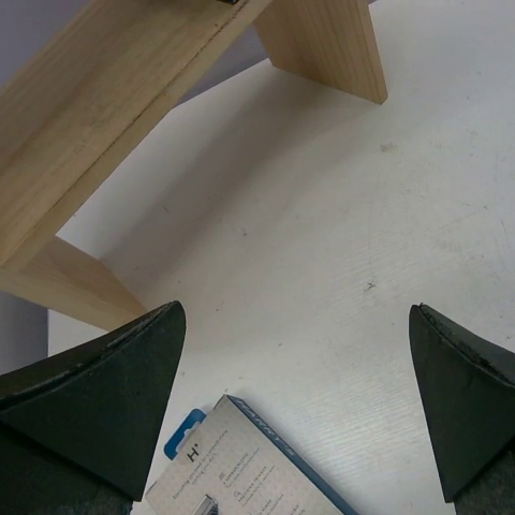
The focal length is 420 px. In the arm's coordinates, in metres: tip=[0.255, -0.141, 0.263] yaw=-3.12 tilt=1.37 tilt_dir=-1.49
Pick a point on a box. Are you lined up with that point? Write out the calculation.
Box: at (234, 461)
Spot straight below the gripper: (398, 411)
Error right in the image ≈ -0.135 m
Error up in the image ≈ -0.041 m
Image right, in the arm's axes = (cos(yaw), sin(yaw)) = (cos(-3.12), sin(-3.12)) = (-1.000, -0.022)
Image up, in the arm's axes = (-sin(yaw), cos(yaw)) = (0.022, -1.000)
Move = error right * image right + error up * image up = -0.135 * (-1.000, -0.022) + (-0.041) * (0.022, -1.000) = (0.134, 0.044) m
New position = tip + move = (0.255, -0.141) + (0.134, 0.044) = (0.389, -0.097) m
Distance to move = sqrt(0.134^2 + 0.044^2) = 0.141 m
Lined up (within 0.02 m)? 0.141 >= 0.02, so no
